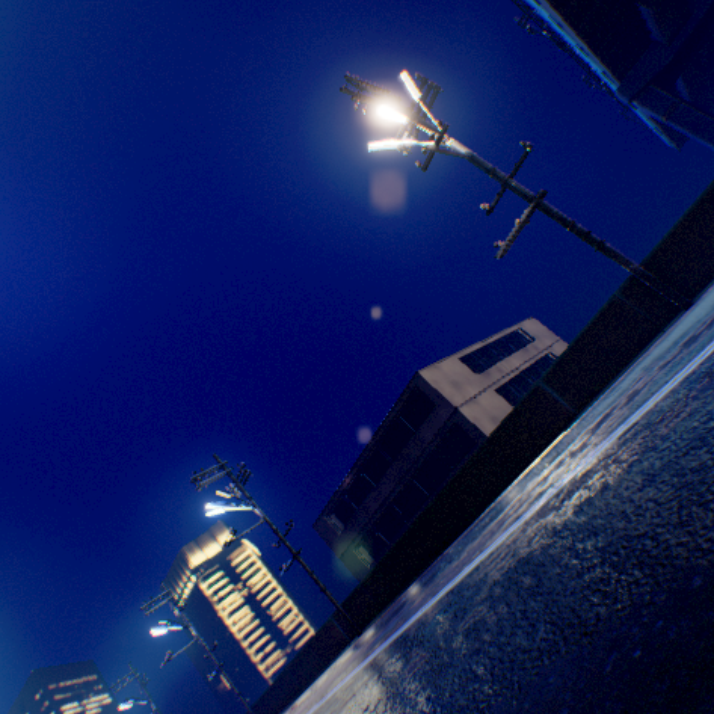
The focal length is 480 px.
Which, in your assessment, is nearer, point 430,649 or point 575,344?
point 430,649

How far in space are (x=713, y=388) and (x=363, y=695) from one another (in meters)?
4.12

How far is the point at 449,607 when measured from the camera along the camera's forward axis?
14.5ft

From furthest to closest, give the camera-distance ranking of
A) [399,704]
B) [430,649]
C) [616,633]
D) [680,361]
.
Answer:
[680,361] > [430,649] > [399,704] > [616,633]

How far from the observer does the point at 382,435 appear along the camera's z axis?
2974 cm

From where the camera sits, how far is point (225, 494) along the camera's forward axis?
20.1m

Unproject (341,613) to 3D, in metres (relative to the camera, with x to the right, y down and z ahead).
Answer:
(-0.55, 10.18, 18.95)

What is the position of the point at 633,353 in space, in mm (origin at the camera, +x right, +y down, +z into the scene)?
(6370, -56, 10897)

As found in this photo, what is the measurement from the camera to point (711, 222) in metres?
9.51

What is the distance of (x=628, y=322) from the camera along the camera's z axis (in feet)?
35.5

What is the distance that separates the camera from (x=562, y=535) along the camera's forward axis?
286 centimetres

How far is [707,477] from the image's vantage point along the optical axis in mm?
1653

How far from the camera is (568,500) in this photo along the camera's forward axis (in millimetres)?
3642

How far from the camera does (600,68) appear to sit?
118 feet

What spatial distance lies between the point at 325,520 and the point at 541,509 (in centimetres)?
3217

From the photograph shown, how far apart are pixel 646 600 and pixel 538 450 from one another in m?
12.4

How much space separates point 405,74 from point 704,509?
11.7 meters

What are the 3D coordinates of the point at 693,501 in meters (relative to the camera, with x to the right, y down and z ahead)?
(1.14, 0.49, 1.58)

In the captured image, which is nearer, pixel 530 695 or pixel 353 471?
pixel 530 695

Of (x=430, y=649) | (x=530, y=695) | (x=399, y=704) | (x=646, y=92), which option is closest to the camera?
(x=530, y=695)

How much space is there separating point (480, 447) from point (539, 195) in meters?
6.99

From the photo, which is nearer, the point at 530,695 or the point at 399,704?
the point at 530,695

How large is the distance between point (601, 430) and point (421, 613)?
10.3 ft
